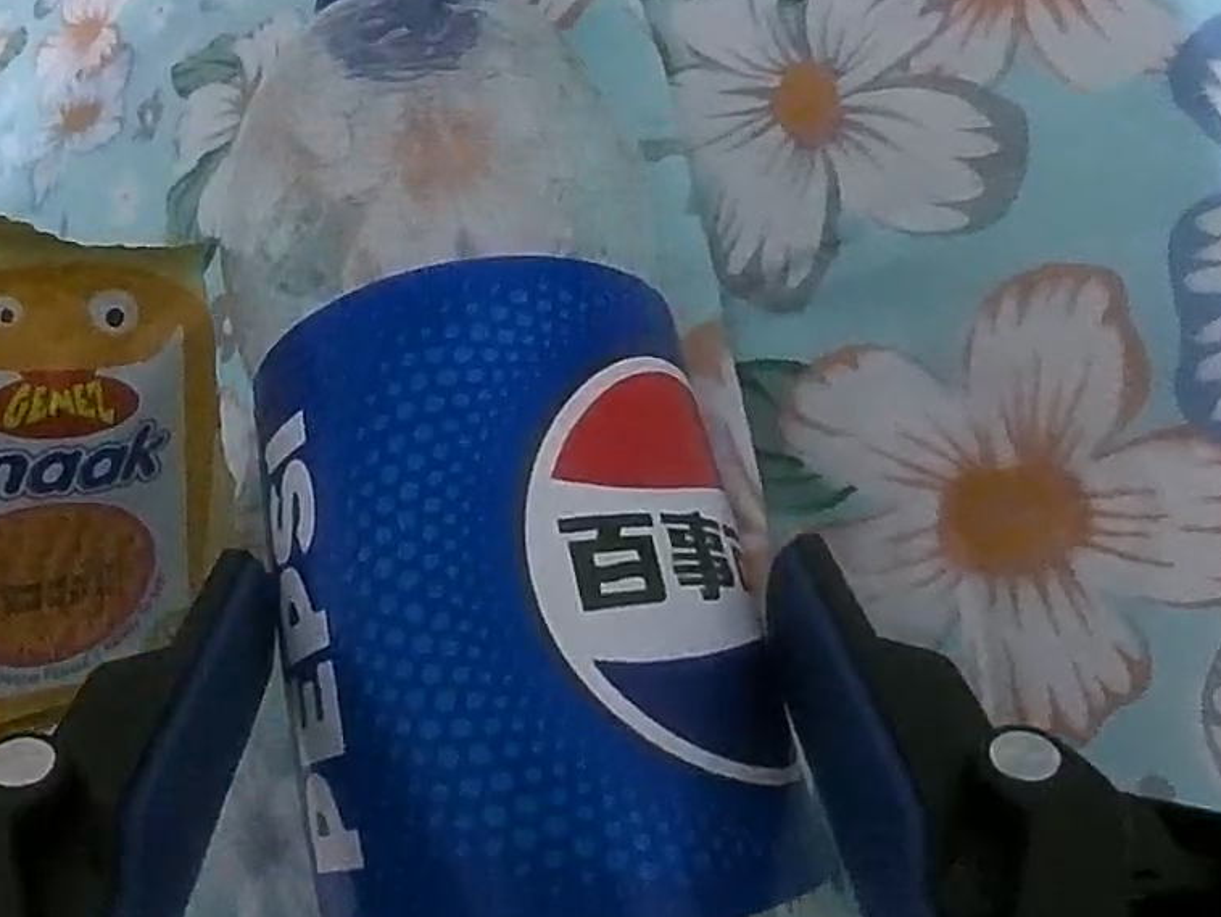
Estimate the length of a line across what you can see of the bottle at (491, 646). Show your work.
Physical size: about 5.3 cm
Edge pixels: (285, 681), (756, 603)
Size in the image = sqrt((756 - 285)^2 + (681 - 603)^2) = 477 px
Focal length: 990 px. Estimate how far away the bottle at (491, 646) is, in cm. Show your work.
Distance from the camera = focal length * physical size / size in the image = 990 * 5.3 / 477 = 11.0 cm
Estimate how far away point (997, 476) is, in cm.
12.7
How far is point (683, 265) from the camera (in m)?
0.166
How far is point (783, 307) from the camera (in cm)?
15.4
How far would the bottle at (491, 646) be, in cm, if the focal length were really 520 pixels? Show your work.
Distance from the camera = focal length * physical size / size in the image = 520 * 5.3 / 477 = 5.8 cm
